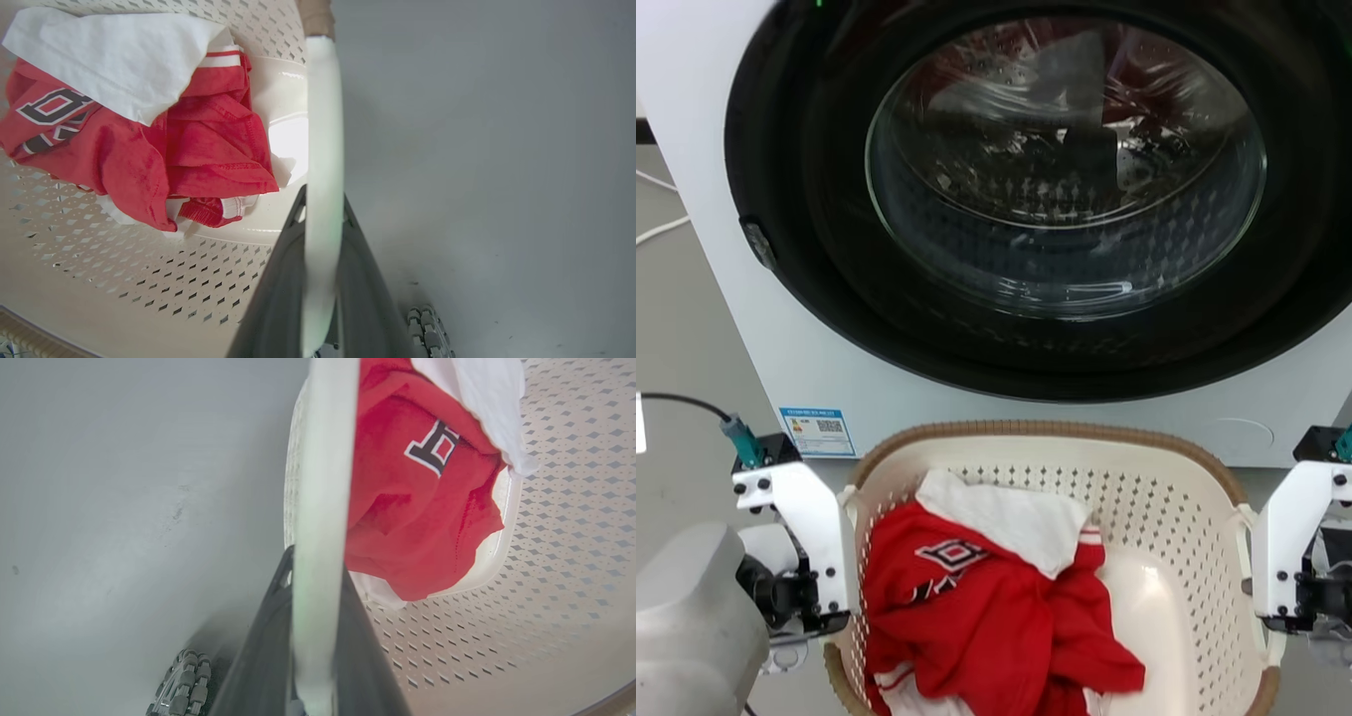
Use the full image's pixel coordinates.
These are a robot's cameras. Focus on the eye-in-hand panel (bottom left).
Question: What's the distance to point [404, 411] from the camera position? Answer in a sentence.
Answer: The estimated depth of point [404, 411] from the camera is 165 mm.

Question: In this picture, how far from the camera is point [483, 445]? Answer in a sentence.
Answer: The camera's distance to point [483, 445] comes out to 188 mm.

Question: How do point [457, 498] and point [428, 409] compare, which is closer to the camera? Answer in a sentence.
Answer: Comparing point [457, 498] with point [428, 409], the nearer to the camera is point [428, 409].

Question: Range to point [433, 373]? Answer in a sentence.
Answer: Point [433, 373] lies at roughly 158 mm from the camera.

